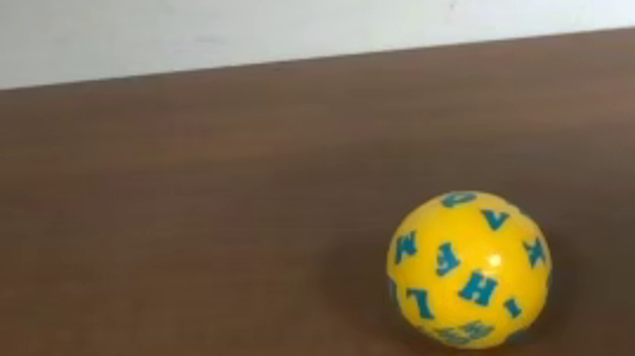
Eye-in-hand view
Width of the yellow ball please. No need to be exact.
Answer: About 7 cm.
Looking at this photo, what's the depth of the yellow ball? No need to be exact.
Answer: The yellow ball sits about 31 cm away.
